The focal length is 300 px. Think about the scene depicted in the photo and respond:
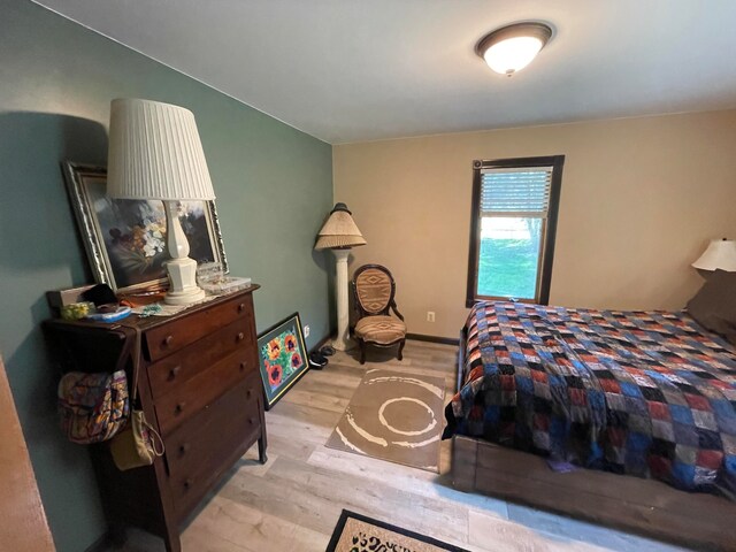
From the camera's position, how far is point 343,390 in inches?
102

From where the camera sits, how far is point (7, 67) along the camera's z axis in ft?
3.41

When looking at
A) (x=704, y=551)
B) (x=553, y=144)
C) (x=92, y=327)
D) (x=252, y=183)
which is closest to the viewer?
(x=92, y=327)

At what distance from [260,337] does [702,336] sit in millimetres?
3109

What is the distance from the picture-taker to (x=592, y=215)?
2779 mm

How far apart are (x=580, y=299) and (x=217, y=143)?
3.40 metres

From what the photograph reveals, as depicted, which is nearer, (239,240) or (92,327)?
(92,327)

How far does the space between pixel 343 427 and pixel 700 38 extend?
2.89m

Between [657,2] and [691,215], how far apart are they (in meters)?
2.19

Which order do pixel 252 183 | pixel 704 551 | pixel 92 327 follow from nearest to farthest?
1. pixel 92 327
2. pixel 704 551
3. pixel 252 183

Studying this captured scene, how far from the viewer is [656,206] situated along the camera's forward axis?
103 inches

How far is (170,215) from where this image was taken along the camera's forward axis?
4.37 ft

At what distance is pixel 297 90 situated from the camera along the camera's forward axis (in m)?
1.93

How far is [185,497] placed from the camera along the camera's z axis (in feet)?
4.44

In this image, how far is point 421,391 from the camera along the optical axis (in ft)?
8.38

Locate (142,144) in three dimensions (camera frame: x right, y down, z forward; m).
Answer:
(-0.85, -0.50, 1.13)

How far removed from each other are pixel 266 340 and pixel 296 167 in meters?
1.58

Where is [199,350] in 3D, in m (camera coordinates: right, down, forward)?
(-0.77, 0.34, 1.38)

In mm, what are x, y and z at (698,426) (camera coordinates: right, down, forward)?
(1425, 647, 1294)

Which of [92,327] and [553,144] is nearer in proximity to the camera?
[92,327]

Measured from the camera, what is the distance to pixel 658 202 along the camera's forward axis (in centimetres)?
260

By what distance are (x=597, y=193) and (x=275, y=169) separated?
2.87 meters

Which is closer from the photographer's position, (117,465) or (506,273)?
(117,465)
